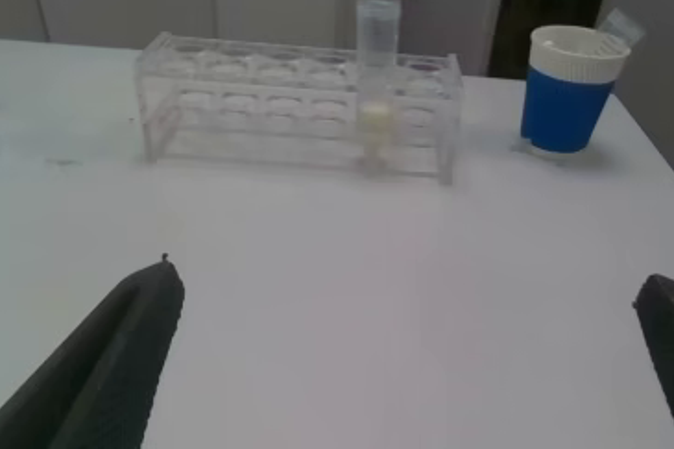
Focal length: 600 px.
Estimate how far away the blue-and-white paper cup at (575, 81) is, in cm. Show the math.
Physical size ≈ 10.2 cm
Edges: (567, 152), (582, 28)
Size in the image = √((582 − 567)² + (152 − 28)²) = 125 px
Depth = focal length × physical size ÷ size in the image = 600 × 10.2 ÷ 125 = 49.0 cm
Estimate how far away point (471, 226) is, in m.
0.424
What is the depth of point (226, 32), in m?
1.307
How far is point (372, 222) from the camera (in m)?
0.420
